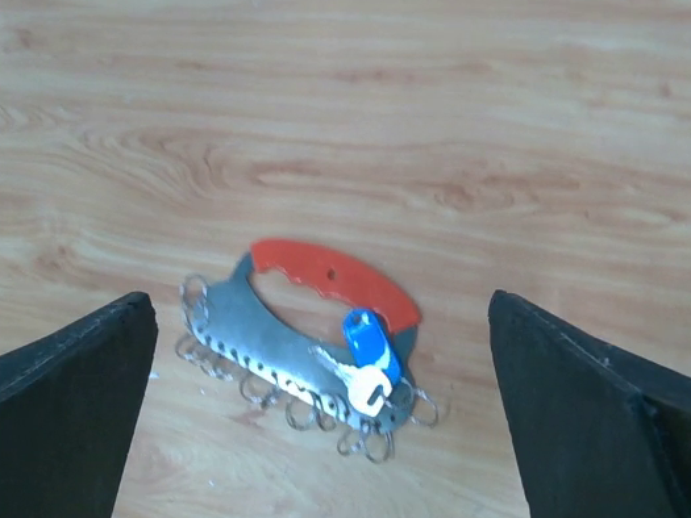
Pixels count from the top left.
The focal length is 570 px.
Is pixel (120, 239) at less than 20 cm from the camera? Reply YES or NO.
NO
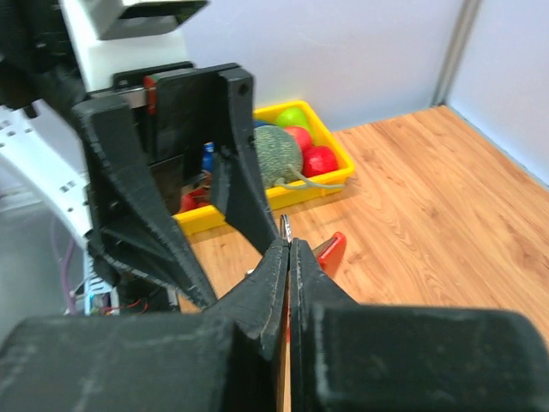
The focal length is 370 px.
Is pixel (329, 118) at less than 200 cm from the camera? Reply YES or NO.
YES
